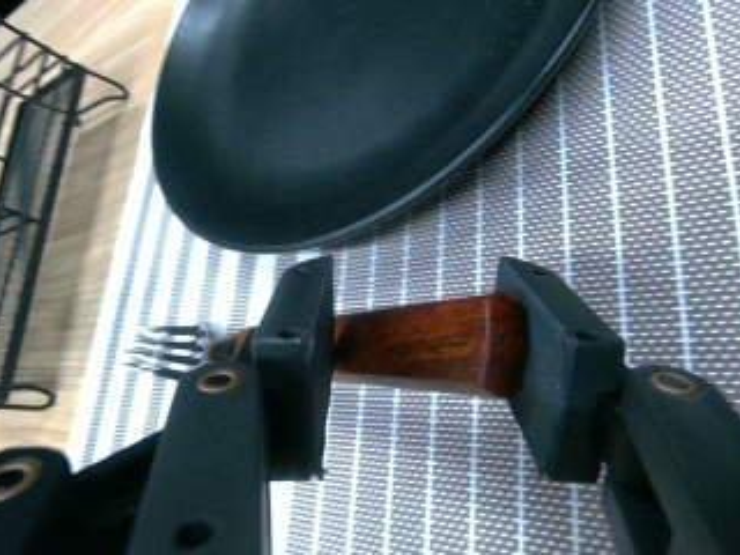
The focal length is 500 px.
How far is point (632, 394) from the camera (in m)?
0.068
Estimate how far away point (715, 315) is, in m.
0.113
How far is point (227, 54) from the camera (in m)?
0.249
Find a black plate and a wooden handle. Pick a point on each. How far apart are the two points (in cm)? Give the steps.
Black plate: pixel (334, 100), depth ≈ 19.9 cm
Wooden handle: pixel (445, 345), depth ≈ 9.0 cm
Gap in the image plane ≈ 8.6 cm
Depth gap = 19.9 - 9.0 = 10.9 cm
Straight-line distance = √(gap in the image plane² + depth gap²) = √(8.6² + 10.9²) = 13.9 cm
